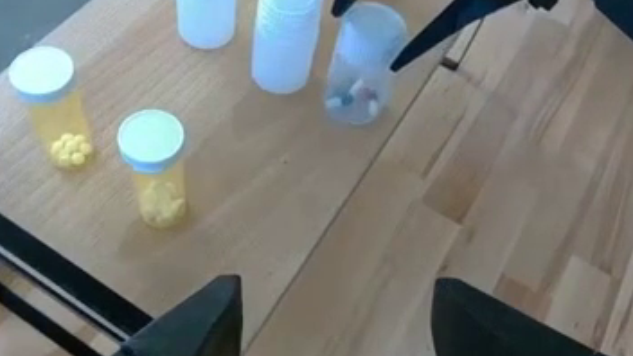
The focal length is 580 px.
**Question:** If you measured straight from point [101, 2] to point [76, 333] with a ruler, what would you get?
**Answer:** 216 millimeters

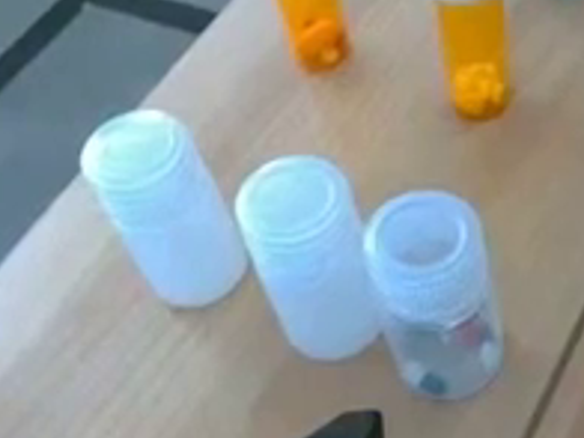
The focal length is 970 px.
**Question:** If you measured straight from point [114, 40] to point [34, 341] with a ruler, what would you get?
**Answer:** 1841 millimeters

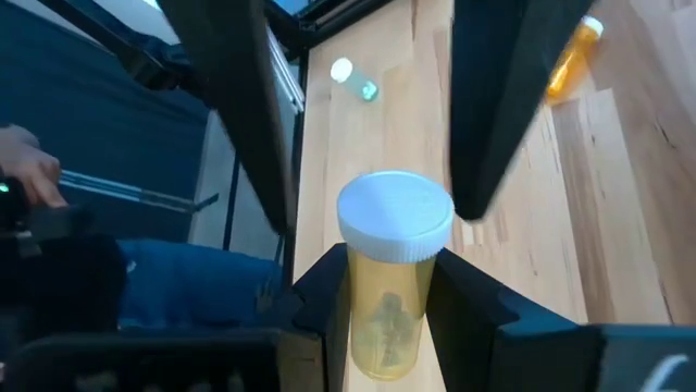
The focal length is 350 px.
**Question:** If you measured straight from point [173, 344] to point [654, 276] with a ruler, what would you get?
**Answer:** 298 millimeters

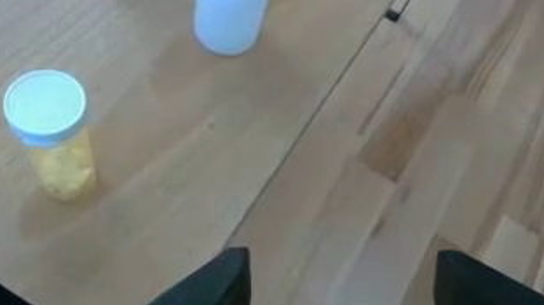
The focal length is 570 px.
**Question:** If you measured straight from point [199, 7] to point [11, 74] with a ruler, what would you get?
**Answer:** 92 millimeters

